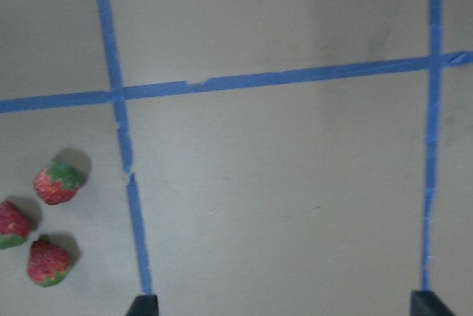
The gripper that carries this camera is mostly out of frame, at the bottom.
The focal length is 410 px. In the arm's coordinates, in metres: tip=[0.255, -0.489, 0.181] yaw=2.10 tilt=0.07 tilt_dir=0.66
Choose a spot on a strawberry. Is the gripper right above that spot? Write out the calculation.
Strawberry: pixel (6, 229)
Where the gripper would land: (265, 186)
Error right in the image ≈ -0.202 m
Error up in the image ≈ -0.024 m
Image right, in the arm's axes = (cos(yaw), sin(yaw)) = (cos(2.10), sin(2.10)) = (-0.505, 0.863)
Image up, in the arm's axes = (-sin(yaw), cos(yaw)) = (-0.863, -0.505)
Move = error right × image right + error up × image up = -0.202 × (-0.505, 0.863) + (-0.024) × (-0.863, -0.505) = (0.123, -0.162) m
Goal = tip + move = (0.255, -0.489) + (0.123, -0.162) = (0.378, -0.651) m
Distance to move = √(0.123² + (-0.162)²) = 0.203 m
Lined up (within 0.02 m)? 0.203 ≥ 0.02, so no
